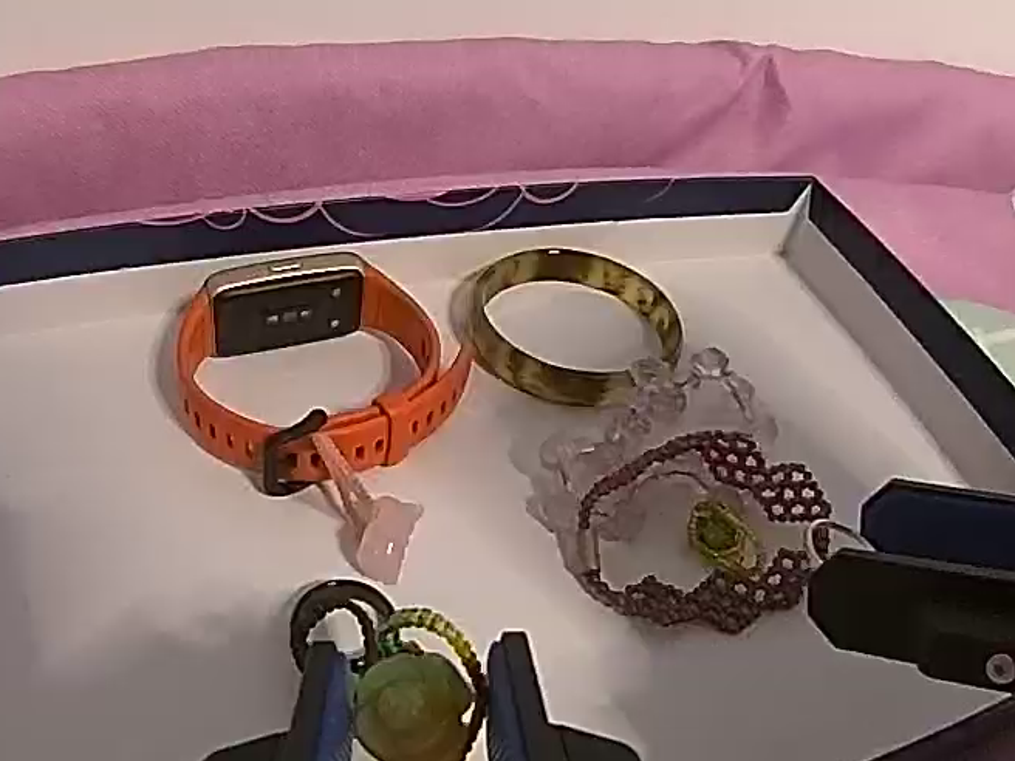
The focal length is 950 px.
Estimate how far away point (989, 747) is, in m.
0.179
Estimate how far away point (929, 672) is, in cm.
13.3
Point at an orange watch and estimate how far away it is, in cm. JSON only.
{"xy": [321, 296], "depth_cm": 24.6}
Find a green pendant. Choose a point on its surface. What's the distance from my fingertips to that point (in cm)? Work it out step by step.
Where the fingertips would meet: at (410, 673), depth ≈ 13.1 cm
Green pendant: at (406, 701), depth ≈ 12.4 cm
Ahead = object depth − fingertip depth = 12.4 − 13.1 = -0.7 cm
Right of the fingertips ≈ -0.1 cm
Down from the fingertips ≈ 0.2 cm
Straight-line distance = √(ahead² + right² + down²) = √((-0.7)² + (-0.1)² + 0.2²) = 0.7 cm
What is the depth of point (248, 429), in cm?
21.1
